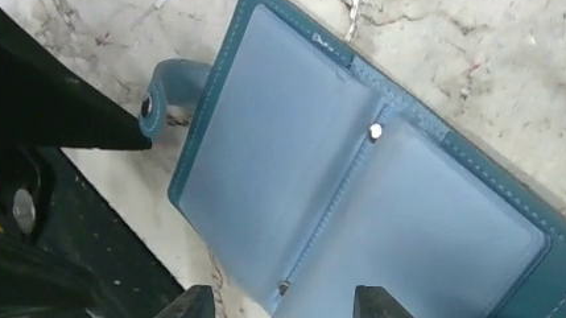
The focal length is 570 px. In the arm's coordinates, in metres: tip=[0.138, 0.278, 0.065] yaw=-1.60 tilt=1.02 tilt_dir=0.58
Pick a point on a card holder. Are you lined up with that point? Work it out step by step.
Card holder: pixel (337, 193)
Going straight down, the gripper lands at: (386, 273)
Offset right in the image ≈ -0.021 m
Offset up in the image ≈ 0.024 m
Image right, in the arm's axes = (cos(yaw), sin(yaw)) = (cos(-1.60), sin(-1.60)) = (-0.029, -1.000)
Image up, in the arm's axes = (-sin(yaw), cos(yaw)) = (1.000, -0.029)
Move = offset right × image right + offset up × image up = -0.021 × (-0.029, -1.000) + 0.024 × (1.000, -0.029) = (0.025, 0.020) m
New position = tip + move = (0.138, 0.278) + (0.025, 0.020) = (0.163, 0.298) m
Length of the move = √(0.025² + 0.020²) = 0.032 m
Lined up (within 0.02 m)? 0.032 ≥ 0.02, so no
